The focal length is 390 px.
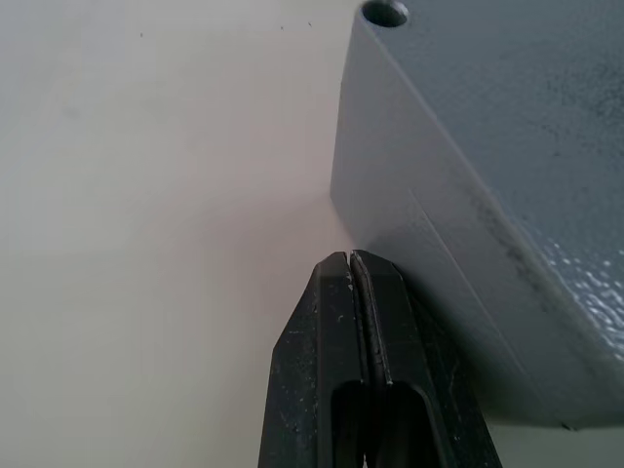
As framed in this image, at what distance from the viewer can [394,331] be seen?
6.3cm

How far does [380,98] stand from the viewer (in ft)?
0.223

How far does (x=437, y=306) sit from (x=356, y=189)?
0.031 meters

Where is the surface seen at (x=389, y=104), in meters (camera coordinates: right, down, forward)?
(0.013, -0.022, 0.066)

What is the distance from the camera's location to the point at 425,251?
0.069 meters

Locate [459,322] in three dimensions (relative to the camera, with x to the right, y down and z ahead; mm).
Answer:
(25, 15, 67)

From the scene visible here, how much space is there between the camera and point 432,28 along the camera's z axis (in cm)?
6.7

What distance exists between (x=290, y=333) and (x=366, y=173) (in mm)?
36

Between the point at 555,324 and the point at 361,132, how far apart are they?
0.047m

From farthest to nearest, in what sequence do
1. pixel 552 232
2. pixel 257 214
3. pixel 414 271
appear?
1. pixel 257 214
2. pixel 414 271
3. pixel 552 232

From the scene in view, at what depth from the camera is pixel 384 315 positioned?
0.216ft

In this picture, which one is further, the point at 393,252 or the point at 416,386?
the point at 393,252

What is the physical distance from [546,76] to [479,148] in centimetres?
2.2

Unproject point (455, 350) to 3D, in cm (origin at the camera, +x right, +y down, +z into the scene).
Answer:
(2.4, 2.0, 6.5)

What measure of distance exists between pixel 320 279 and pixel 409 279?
0.061 feet

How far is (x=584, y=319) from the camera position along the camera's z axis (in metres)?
0.048

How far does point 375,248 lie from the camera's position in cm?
8.9

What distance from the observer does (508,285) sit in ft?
0.182

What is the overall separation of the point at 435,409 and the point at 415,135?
4.2 centimetres

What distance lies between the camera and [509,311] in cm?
5.7

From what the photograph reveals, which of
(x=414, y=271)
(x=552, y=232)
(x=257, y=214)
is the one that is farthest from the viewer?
(x=257, y=214)

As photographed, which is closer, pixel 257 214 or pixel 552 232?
pixel 552 232
